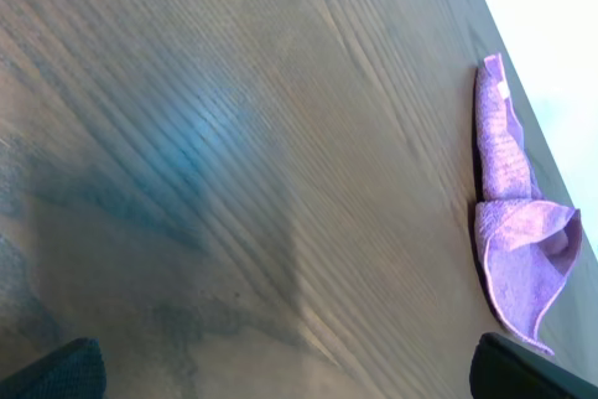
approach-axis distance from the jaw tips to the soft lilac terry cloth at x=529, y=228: 27 centimeters.
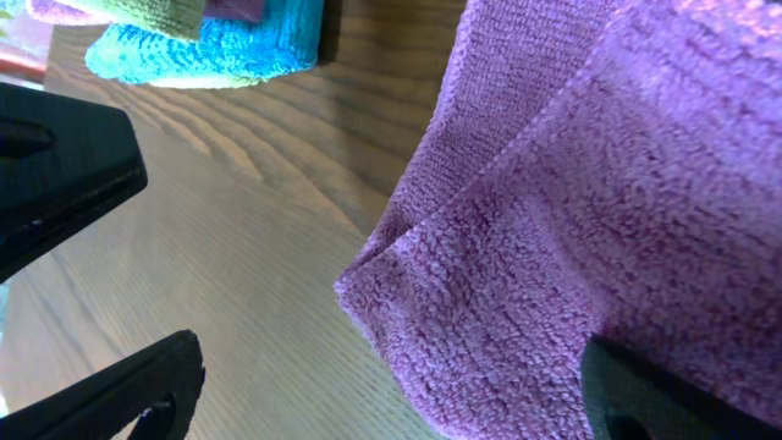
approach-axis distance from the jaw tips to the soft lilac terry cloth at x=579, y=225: 2 centimeters.
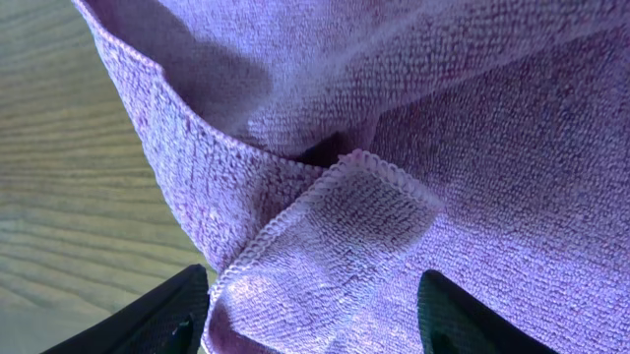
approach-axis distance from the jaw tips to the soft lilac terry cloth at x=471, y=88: 4 centimeters.
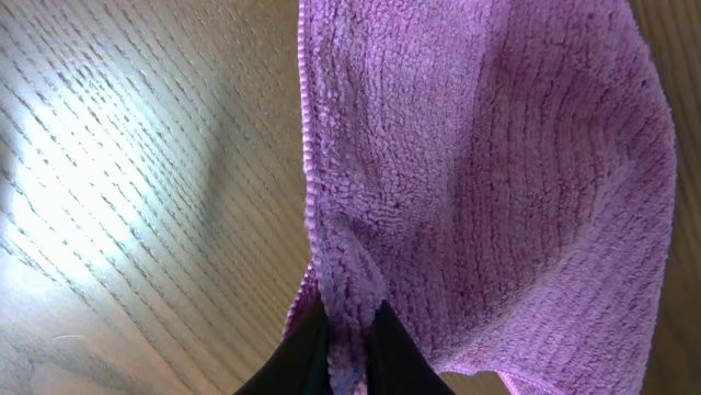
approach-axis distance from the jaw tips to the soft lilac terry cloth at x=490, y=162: 8 centimeters.
